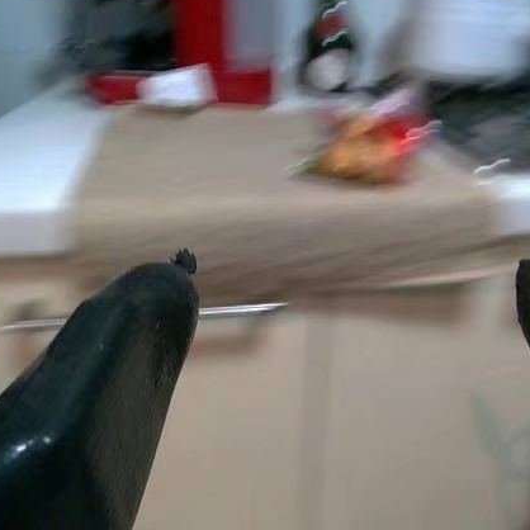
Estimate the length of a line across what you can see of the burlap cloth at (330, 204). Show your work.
Physical size ≈ 31.6 cm
Endpoints: (74, 204), (493, 204)
Size in pixels = 493 - 74 = 419 px
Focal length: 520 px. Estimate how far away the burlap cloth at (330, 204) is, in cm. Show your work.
Distance = focal length * physical size / size in pixels = 520 * 31.6 / 419 = 39.2 cm
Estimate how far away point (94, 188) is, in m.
0.384
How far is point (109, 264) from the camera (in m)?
0.370
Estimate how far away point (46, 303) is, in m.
0.383
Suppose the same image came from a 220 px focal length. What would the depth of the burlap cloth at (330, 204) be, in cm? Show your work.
Distance = focal length * physical size / size in pixels = 220 * 31.6 / 419 = 16.6 cm
